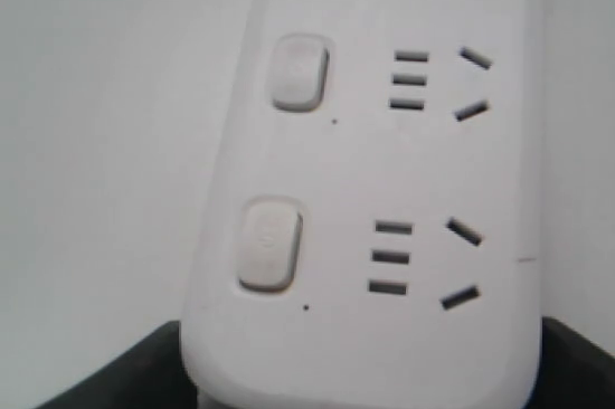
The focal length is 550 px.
### Tell me whether the power strip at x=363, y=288 is above or below the gripper axis in the wrist view, and how far.
30 mm up

